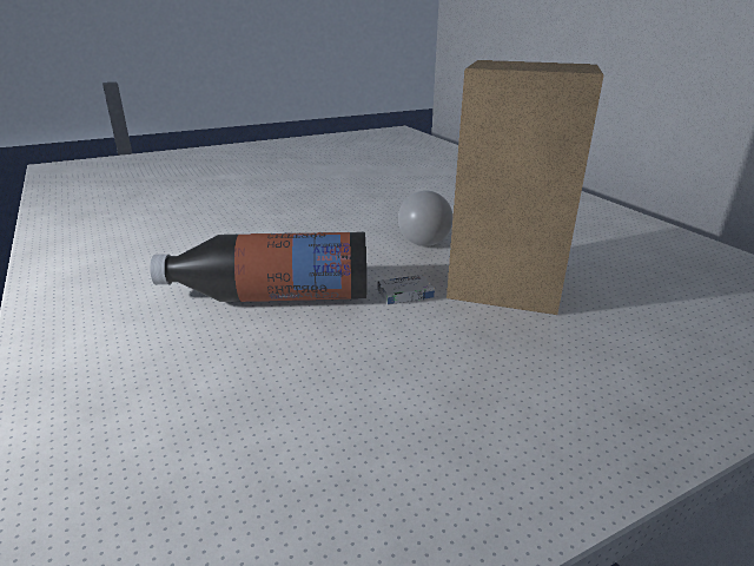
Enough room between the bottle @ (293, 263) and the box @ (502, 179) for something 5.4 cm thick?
Yes.

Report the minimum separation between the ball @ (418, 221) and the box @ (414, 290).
7.5 cm.

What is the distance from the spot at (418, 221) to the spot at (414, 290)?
11.6 cm.

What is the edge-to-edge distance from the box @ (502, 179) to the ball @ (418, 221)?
3.9 cm.

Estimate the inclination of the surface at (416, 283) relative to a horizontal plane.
0 deg.

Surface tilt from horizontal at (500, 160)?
90 deg.

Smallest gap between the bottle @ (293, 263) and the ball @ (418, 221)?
8.8 cm.

